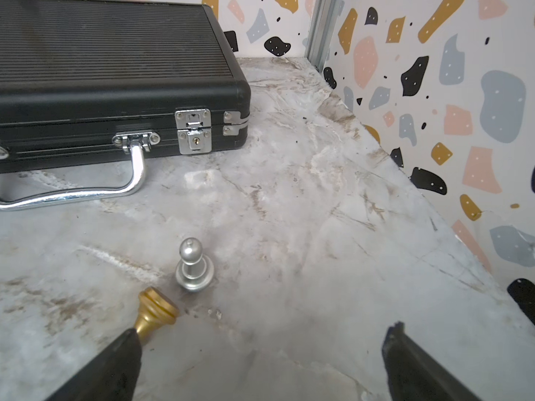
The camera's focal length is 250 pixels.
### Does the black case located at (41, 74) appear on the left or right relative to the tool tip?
left

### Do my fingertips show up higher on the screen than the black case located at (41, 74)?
no

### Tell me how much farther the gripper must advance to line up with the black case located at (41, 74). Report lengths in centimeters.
13.0

